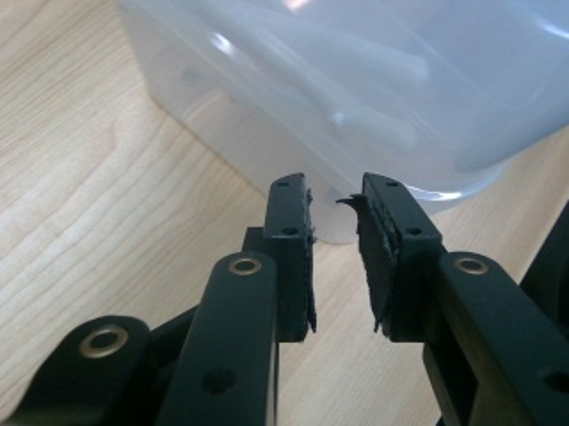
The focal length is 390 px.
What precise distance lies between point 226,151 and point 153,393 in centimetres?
17.2

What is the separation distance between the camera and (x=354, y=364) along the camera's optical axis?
21.8cm

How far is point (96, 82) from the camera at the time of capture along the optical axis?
24.0cm

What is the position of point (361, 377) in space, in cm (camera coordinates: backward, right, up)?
(-21.7, 4.4, -9.4)

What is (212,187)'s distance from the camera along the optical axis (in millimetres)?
233

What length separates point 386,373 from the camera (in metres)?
0.219

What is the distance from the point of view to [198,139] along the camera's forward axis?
0.784 feet

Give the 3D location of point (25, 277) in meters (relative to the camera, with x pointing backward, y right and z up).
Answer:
(-0.208, -0.135, -0.034)

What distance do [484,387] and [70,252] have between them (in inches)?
8.47

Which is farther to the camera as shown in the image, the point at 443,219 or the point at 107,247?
the point at 443,219

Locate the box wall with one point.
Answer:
(392, 80)

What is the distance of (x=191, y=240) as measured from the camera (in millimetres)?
224

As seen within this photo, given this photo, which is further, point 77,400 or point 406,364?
point 406,364

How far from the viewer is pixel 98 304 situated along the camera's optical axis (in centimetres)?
20.9

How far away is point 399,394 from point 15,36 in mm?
312

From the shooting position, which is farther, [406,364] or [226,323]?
[406,364]

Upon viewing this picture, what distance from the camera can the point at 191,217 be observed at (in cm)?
22.7

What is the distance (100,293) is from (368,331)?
0.494ft
